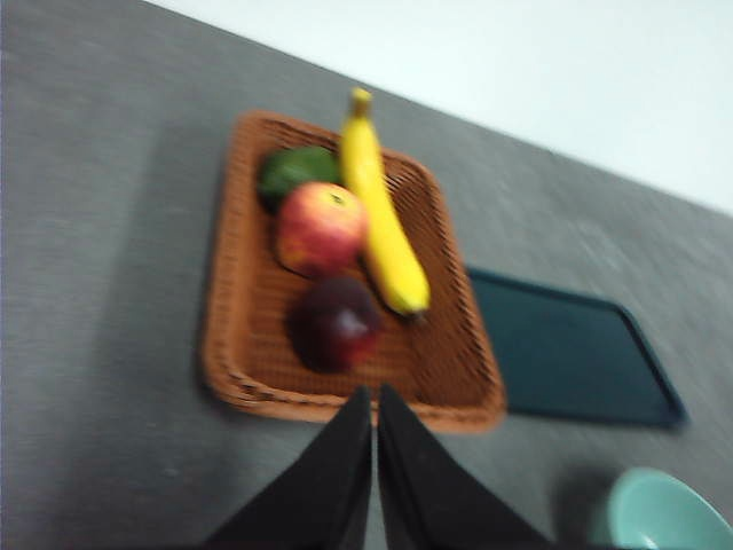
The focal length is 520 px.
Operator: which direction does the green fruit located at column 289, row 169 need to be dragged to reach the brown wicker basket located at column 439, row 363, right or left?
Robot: right
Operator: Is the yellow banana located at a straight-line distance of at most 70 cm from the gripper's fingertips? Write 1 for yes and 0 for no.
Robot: 1
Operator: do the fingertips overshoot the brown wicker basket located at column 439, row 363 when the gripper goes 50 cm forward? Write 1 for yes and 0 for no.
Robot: 1
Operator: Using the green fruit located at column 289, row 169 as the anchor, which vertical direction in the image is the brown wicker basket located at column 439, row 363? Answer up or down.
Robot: down
